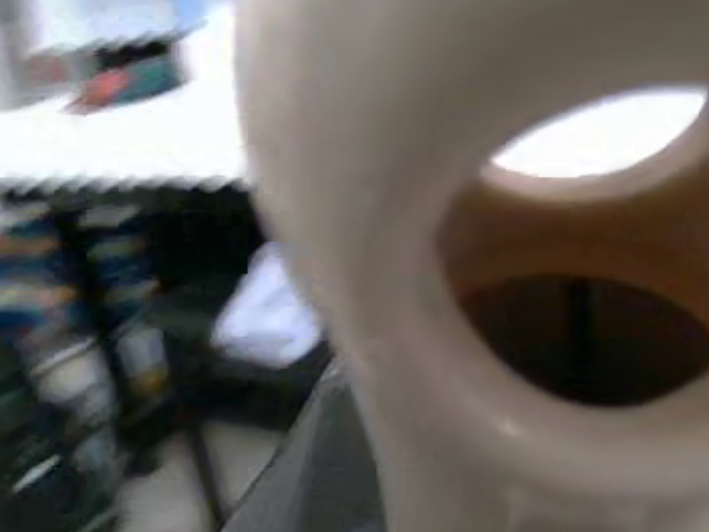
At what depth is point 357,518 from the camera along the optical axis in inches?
2.41

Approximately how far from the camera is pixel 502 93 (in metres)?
0.052

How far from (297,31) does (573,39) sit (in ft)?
0.060

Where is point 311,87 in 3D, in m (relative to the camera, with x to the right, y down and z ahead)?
(-0.003, -0.012, 0.056)

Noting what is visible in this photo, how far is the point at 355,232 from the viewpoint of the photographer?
5.6cm

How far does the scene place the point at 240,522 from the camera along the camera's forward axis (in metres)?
0.070

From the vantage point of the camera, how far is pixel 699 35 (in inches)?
1.90

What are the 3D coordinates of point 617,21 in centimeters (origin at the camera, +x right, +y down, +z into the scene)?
(1.6, -1.5, 4.9)

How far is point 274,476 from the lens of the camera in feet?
0.234

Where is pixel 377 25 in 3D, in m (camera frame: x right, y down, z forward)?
(0.001, -0.015, 0.052)

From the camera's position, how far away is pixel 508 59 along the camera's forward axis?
0.165 ft

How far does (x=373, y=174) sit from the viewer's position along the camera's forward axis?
0.179ft

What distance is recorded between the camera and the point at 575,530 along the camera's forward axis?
5.1 centimetres
